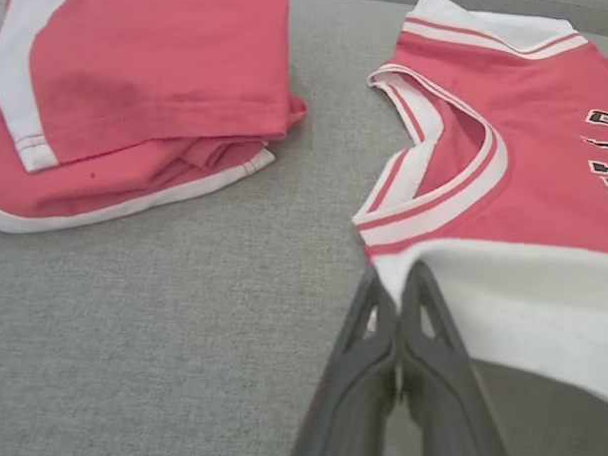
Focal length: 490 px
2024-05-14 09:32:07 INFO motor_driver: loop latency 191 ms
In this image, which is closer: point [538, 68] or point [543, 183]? Point [543, 183]
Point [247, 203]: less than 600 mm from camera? Yes
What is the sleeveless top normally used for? Wearing, often for sports
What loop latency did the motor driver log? 191 ms
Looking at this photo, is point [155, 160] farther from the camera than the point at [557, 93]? No
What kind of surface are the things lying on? A grey, fabric-like surface
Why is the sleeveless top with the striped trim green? It isn't green; it's red and white.
